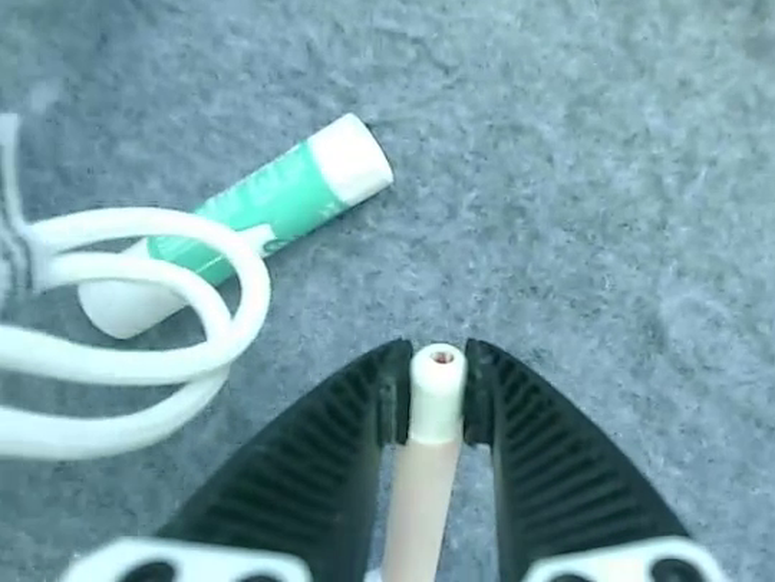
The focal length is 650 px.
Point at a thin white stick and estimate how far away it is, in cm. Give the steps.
Pixel: (428, 456)
Edge pixels: (396, 460), (455, 469)
Span in the image = sqrt((455 - 396)**2 + (469 - 460)**2) = 60 px
Actual span ~ 1.2 cm
Distance from the camera = focal length * actual span / span in the image = 650 * 1.2 / 60 = 13.0 cm
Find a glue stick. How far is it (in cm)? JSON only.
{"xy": [333, 171], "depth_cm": 15.1}
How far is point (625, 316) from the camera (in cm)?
17.0
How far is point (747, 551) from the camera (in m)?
0.17
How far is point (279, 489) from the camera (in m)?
0.09
